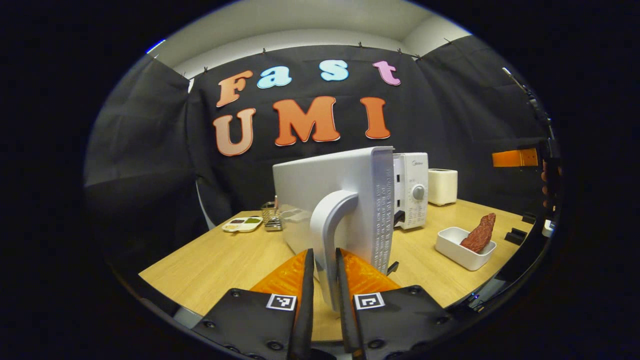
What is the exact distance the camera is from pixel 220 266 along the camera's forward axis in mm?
299

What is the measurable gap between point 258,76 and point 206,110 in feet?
1.533

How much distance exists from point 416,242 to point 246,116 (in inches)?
42.20

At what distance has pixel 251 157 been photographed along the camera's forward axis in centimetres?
89.6

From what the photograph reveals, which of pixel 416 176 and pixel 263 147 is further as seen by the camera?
pixel 263 147

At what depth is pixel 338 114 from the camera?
0.840m

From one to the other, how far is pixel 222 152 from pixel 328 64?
983 millimetres

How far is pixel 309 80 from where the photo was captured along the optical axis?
0.827 meters

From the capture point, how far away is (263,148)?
2.893ft

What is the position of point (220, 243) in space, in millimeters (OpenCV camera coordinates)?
(-343, 240, 439)

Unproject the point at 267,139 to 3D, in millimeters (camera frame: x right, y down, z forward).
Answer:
(-305, -284, 869)

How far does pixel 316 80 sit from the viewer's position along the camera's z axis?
82.5cm

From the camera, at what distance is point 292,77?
32.82 inches

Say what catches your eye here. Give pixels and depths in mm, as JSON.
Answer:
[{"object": "microwave", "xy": [409, 189], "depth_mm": 356}, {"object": "door handle", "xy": [330, 225], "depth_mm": 116}]

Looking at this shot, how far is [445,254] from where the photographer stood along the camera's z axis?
0.222 metres

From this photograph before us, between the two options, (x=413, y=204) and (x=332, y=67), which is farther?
(x=332, y=67)

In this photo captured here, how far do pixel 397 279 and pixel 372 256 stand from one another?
0.171 meters
